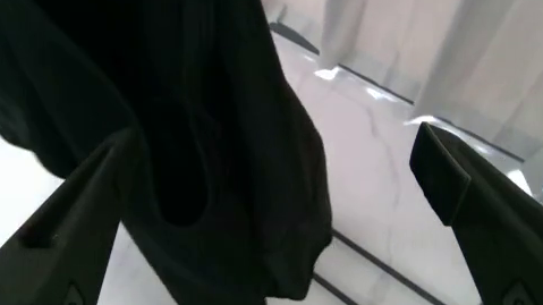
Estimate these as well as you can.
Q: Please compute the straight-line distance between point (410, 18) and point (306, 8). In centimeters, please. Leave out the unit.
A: 47.8
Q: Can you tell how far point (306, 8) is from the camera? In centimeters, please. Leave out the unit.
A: 154.2
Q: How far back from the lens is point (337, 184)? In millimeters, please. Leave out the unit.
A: 1272
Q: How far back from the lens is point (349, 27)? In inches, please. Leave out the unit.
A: 55.4
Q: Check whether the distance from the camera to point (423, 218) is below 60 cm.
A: No.
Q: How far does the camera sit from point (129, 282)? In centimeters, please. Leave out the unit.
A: 105.7
